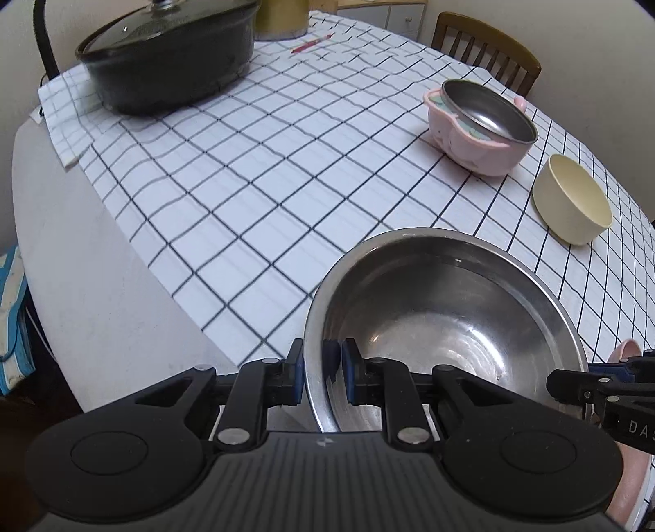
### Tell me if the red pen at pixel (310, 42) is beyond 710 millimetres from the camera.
Nope.

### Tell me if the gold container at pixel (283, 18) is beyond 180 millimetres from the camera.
Yep.

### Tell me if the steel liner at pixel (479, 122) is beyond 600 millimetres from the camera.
Nope.

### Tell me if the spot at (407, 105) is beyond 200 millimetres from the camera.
Yep.

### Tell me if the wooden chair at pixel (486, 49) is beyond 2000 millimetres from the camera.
Nope.

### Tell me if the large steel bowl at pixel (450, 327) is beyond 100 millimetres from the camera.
Yep.

